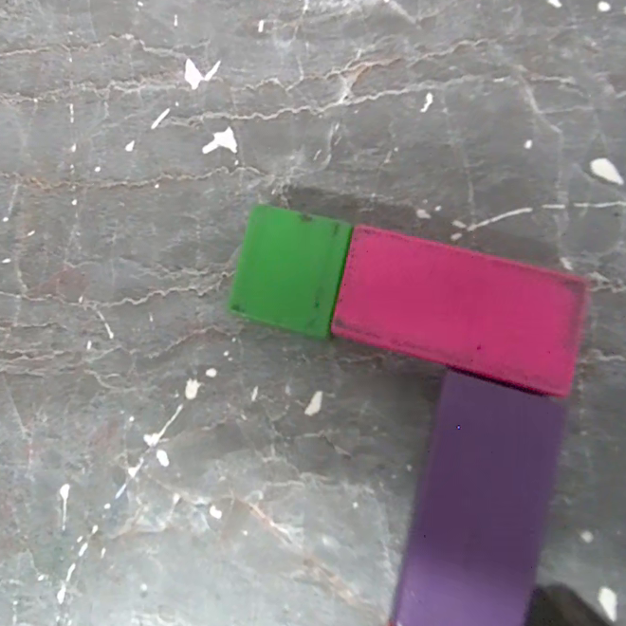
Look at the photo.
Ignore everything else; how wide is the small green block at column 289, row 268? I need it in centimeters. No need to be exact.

Probably around 3cm.

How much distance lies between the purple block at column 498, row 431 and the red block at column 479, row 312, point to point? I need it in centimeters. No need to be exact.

Somewhere around 3cm.

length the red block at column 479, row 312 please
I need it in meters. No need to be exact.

My estimate is 0.06m.

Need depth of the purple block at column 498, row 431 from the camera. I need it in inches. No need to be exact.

I'd estimate 6in.

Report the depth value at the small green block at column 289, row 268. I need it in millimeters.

Looks like 175mm.

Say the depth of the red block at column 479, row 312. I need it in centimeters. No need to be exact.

Somewhere near 16cm.

